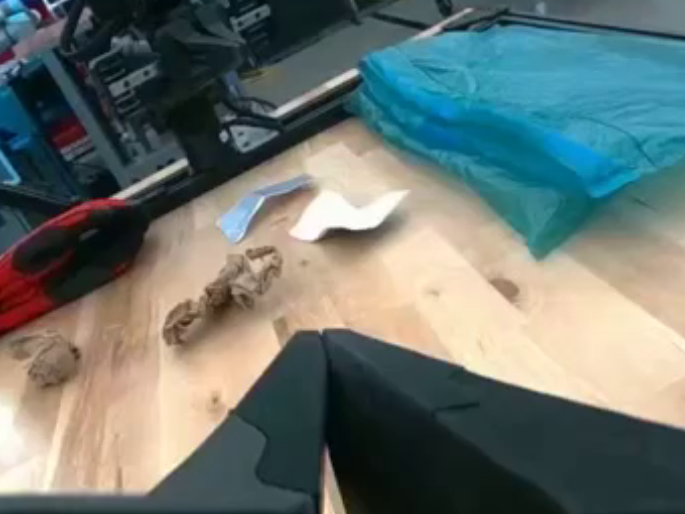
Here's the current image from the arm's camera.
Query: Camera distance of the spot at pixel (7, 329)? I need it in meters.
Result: 0.634
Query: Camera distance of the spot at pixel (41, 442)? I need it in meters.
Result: 0.450
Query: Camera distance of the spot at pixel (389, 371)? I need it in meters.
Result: 0.084
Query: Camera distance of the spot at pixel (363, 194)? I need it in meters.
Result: 0.570
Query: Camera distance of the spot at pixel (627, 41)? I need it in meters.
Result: 0.550
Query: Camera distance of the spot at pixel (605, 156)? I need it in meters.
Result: 0.388
